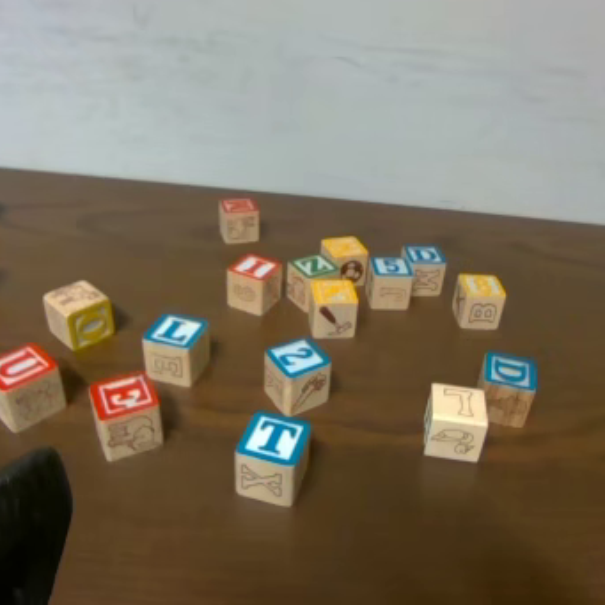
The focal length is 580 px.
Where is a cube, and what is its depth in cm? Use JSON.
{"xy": [272, 455], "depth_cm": 27.3}
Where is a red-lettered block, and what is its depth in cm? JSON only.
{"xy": [18, 375], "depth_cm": 30.2}
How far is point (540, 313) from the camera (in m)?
0.468
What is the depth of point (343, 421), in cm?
34.1
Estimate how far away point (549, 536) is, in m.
0.288
